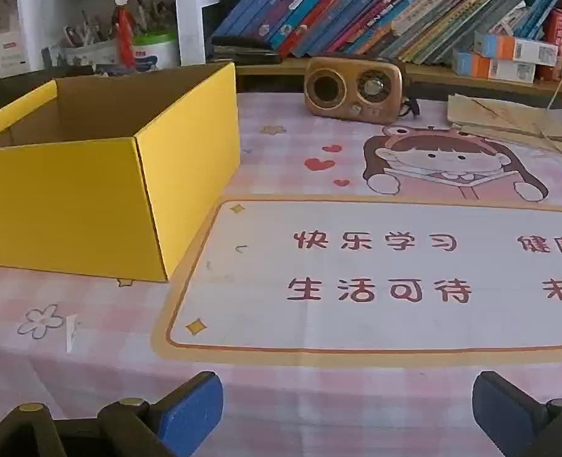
Work out how far the surface at [433, 95] is from the camera's viewpoint. Round it.
0.75 meters
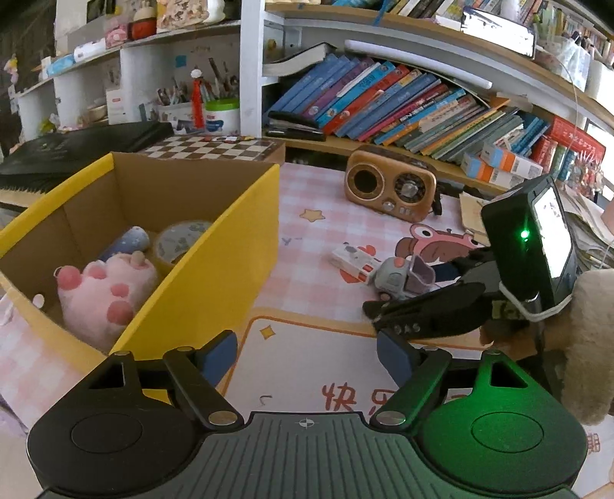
Work out how far the surface at [104, 214] is from the camera's viewpoint. Round it.
0.28 meters
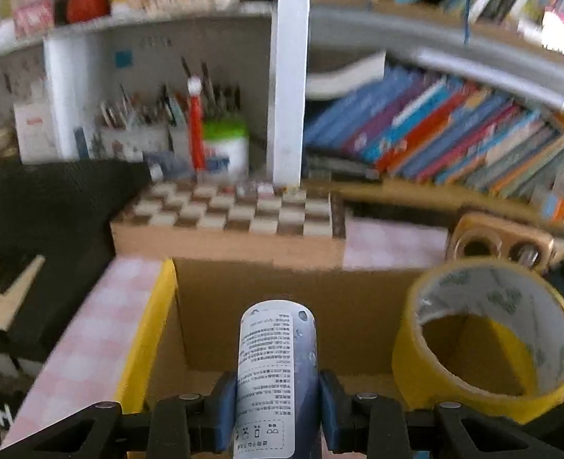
Work out how far the surface at [89, 418] is from the camera's viewpoint. Round it.
0.08 meters
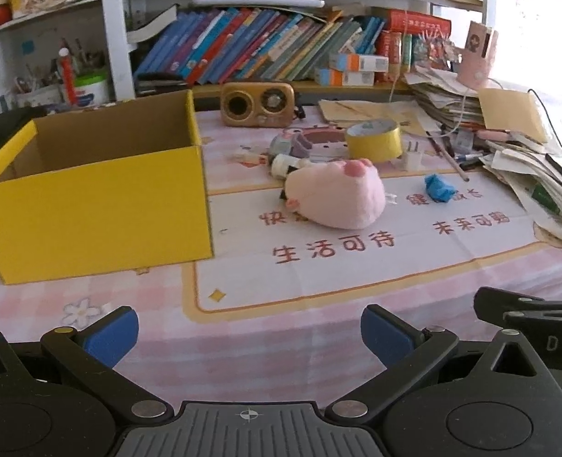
Work out how far the surface at [323, 432] is from the camera's viewpoint. Round it.
0.05 meters
